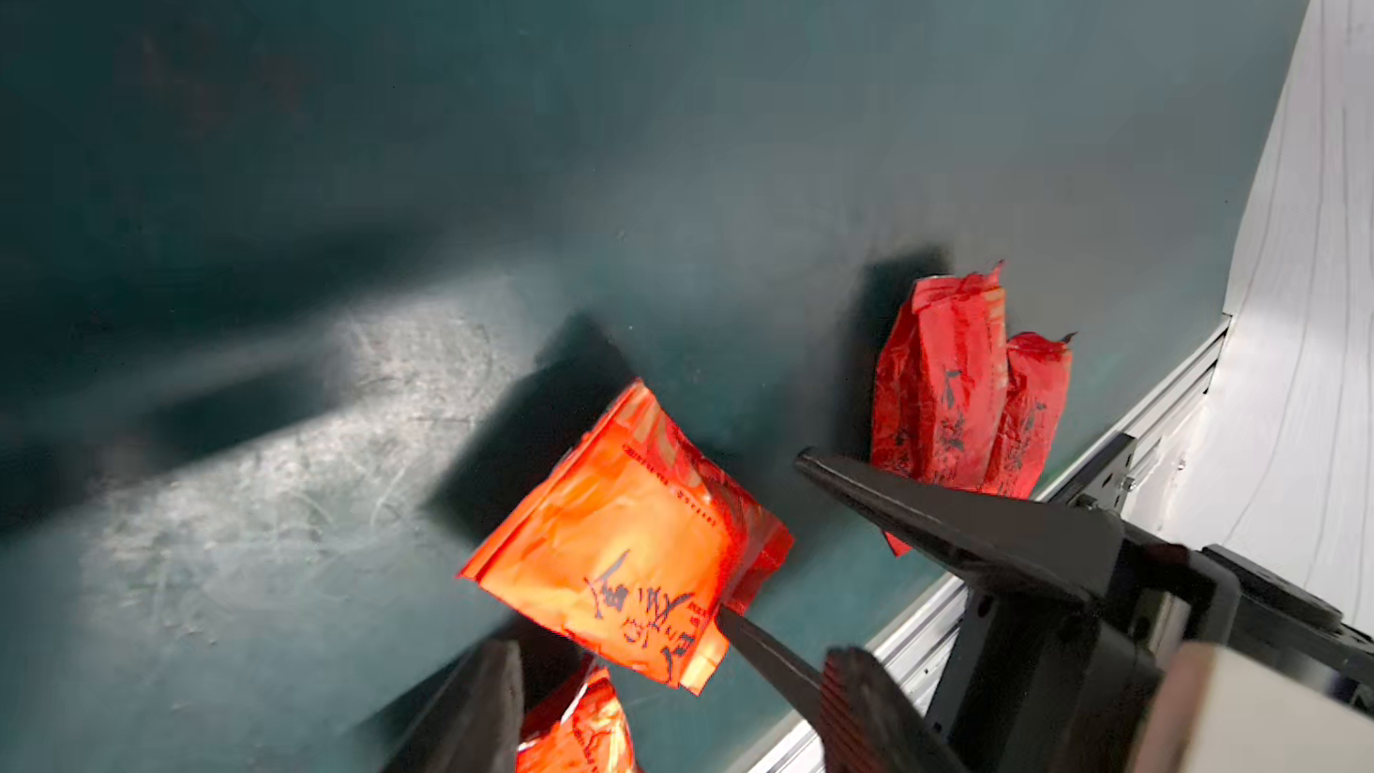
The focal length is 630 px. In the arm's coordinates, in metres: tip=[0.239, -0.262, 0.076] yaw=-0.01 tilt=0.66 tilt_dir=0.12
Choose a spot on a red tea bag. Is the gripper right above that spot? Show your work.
Red tea bag: at (637, 543)
Where the gripper would land: (536, 519)
Offset right in the picture ~ 0.022 m
Offset up in the picture ~ -0.016 m
Picture right, in the arm's axes = (cos(yaw), sin(yaw)) = (cos(-0.01), sin(-0.01)) = (1.000, -0.010)
Picture up, in the arm's axes = (-sin(yaw), cos(yaw)) = (0.010, 1.000)
Move = offset right * picture right + offset up * picture up = 0.022 * (1.000, -0.010) + (-0.016) * (0.010, 1.000) = (0.022, -0.016) m
New position = tip + move = (0.239, -0.262) + (0.022, -0.016) = (0.261, -0.278) m
Distance to move = sqrt(0.022**2 + (-0.016)**2) = 0.027 m
Lined up (within 0.02 m)? 0.027 >= 0.02, so no
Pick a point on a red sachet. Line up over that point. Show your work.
Red sachet: at (943, 363)
Where the gripper would land: (536, 519)
Offset right in the picture ~ 0.149 m
Offset up in the picture ~ -0.010 m, after correcting for the viewing angle (in raw pixels, the point is above the landing spot)
Picture right, in the arm's axes = (cos(yaw), sin(yaw)) = (cos(-0.01), sin(-0.01)) = (1.000, -0.010)
Picture up, in the arm's axes = (-sin(yaw), cos(yaw)) = (0.010, 1.000)
Move = offset right * picture right + offset up * picture up = 0.149 * (1.000, -0.010) + (-0.010) * (0.010, 1.000) = (0.149, -0.011) m
New position = tip + move = (0.239, -0.262) + (0.149, -0.011) = (0.388, -0.273) m
Distance to move = sqrt(0.149**2 + (-0.011)**2) = 0.149 m
Lined up already (within 0.02 m)? 0.149 >= 0.02, so no
